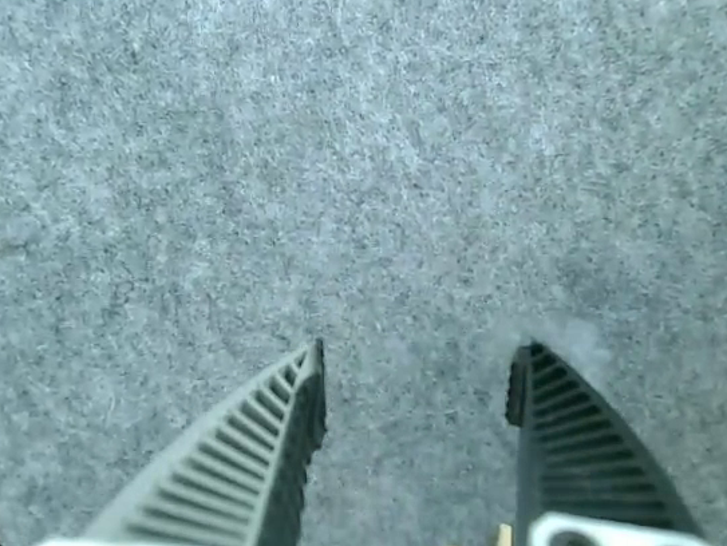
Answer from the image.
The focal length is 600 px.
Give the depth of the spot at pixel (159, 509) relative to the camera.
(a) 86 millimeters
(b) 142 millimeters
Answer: a
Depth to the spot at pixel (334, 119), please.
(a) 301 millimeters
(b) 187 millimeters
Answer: b
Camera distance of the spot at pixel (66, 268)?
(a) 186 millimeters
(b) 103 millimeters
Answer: a
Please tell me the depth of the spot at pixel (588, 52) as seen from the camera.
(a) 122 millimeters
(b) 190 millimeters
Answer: b
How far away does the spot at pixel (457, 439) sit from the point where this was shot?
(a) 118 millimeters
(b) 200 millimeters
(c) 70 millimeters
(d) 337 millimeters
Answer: b
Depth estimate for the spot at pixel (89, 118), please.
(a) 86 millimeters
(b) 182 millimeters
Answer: b
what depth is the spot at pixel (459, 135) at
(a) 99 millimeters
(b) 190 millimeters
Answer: b
